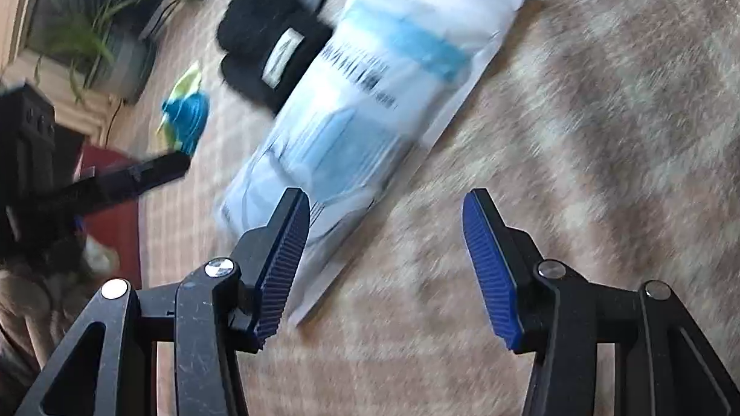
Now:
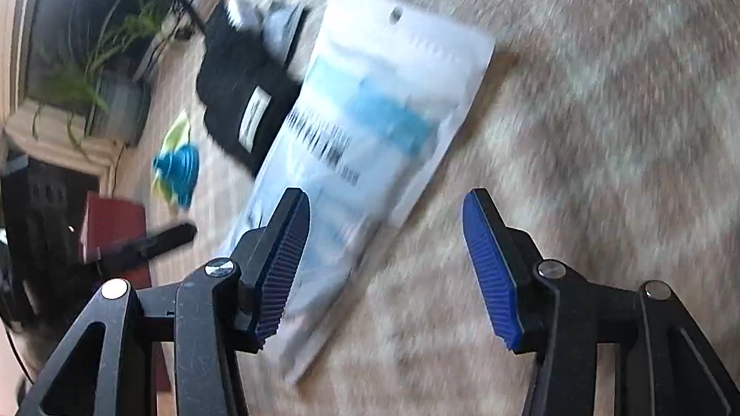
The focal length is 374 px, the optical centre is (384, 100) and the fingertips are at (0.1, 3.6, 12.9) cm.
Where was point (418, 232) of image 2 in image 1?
[447, 153]
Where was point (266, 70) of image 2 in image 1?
[297, 16]
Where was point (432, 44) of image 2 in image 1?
out of view
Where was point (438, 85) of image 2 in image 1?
[474, 21]
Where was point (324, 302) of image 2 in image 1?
[344, 229]
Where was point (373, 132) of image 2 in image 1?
[411, 61]
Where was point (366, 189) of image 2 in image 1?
[401, 112]
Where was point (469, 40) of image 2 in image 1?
out of view
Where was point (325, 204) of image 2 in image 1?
[356, 127]
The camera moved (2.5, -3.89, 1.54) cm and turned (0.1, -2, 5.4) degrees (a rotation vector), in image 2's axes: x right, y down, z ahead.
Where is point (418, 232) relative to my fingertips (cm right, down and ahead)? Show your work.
In image 1: (447, 153)
Lens distortion: small
Without the rotation = (447, 153) rotated by (-0.1, 2, -5.4) degrees = (465, 147)
Shift in y = 147 - 232 = -85 px
Pixels from centre = 147 - 100 = 47 px
Depth = (focal length × move down - pixels from centre × move ahead) / shift = (374 × (-3.89) - 47 × 1.54) / (-85) = (-1454.86 - 72.38) / (-85) = -1527.24 / (-85) = 18.0 cm
Right of the camera ≈ 1.7 cm
Down from the camera ≈ 6.6 cm
Offset = (right, down, depth) - fingertips = (1.7, 6.6, 18.0) - (0.1, 3.6, 12.9) = (1.6, 3.0, 5.1) cm
If I closed now, would that point be between the fingertips? no
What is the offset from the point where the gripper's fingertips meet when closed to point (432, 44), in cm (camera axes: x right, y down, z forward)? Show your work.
In image 1: out of view, so can't triangulate
Depth by eye ≈ 18.0 cm
Right of the camera = (x - centre x) × depth / focal length = (432 - 384) × 18.0 / 374 = 2.3 cm
Down from the camera = (y - centre y) × depth / focal length = (44 - 100) × 18.0 / 374 = -2.7 cm
Offset = (right, down, depth) - fingertips = (2.3, -2.7, 18.0) - (0.1, 3.6, 12.9) = (2.2, -6.3, 5.1) cm
If I closed now, would that point be between the fingertips? no
